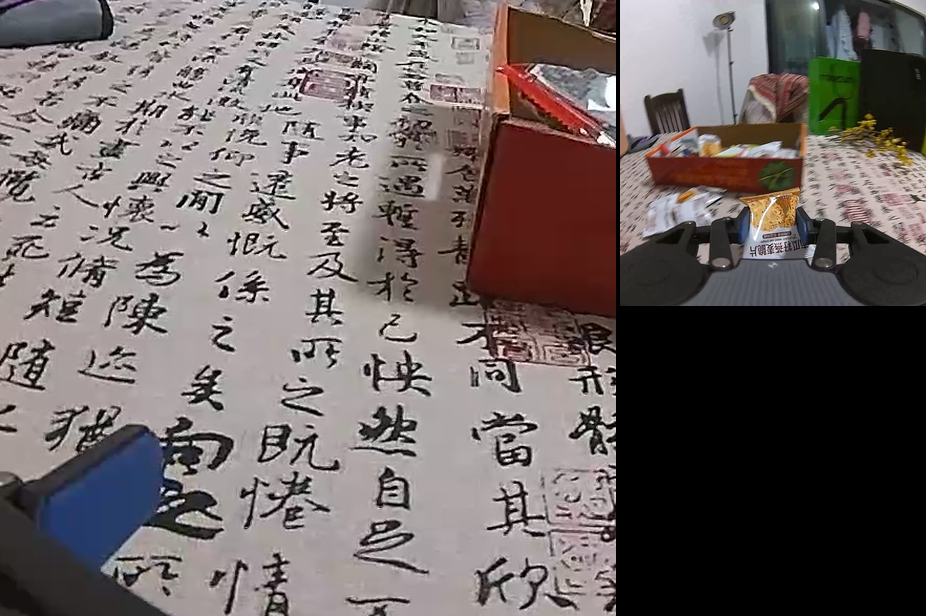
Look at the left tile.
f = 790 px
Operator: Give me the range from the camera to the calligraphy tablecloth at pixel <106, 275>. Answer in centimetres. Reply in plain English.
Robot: In this image, the depth of the calligraphy tablecloth at pixel <106, 275> is roughly 28.4 centimetres.
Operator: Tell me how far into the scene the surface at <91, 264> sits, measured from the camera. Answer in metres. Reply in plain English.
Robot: The range from the camera to the surface at <91, 264> is 0.287 metres.
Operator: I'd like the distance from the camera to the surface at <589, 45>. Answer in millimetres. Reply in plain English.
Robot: In camera coordinates, the surface at <589, 45> has a depth of 439 millimetres.
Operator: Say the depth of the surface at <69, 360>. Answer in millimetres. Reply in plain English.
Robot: The surface at <69, 360> is at a depth of 242 millimetres.
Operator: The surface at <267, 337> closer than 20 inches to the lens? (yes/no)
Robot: Yes
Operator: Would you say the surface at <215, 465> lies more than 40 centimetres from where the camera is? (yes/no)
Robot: No
